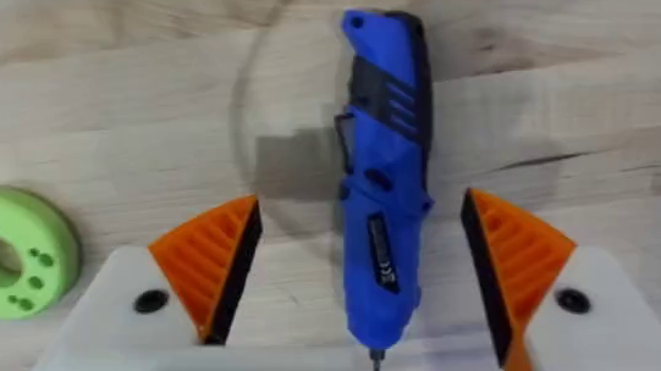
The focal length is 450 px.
<question>Tell me which of the point at (346,70) and the point at (291,282) sits nearer to the lens.</question>
<answer>the point at (346,70)</answer>
<question>The point at (346,70) to the point at (97,109), how far? Use inches. No need to be exact.</question>
<answer>6 inches</answer>
<question>Estimate depth: the point at (626,233). Use inches. No need to be exact.</question>
<answer>11 inches</answer>
